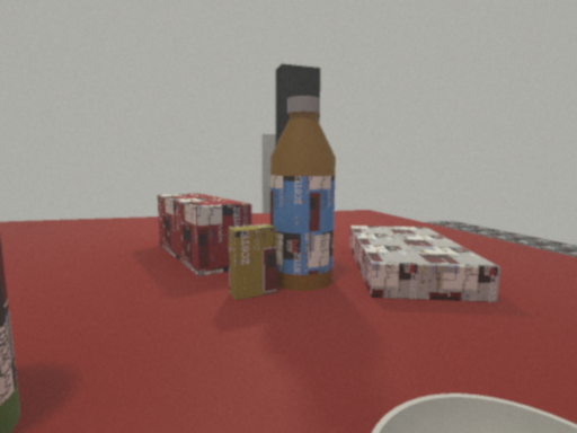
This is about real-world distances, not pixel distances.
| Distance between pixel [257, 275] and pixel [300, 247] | 4 centimeters |
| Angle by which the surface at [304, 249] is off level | 90 deg |
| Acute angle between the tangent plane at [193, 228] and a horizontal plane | 90 deg |
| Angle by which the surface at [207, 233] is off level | 90 deg |
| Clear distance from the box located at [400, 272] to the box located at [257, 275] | 8 centimeters |
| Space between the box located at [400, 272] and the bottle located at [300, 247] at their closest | 3 centimeters |
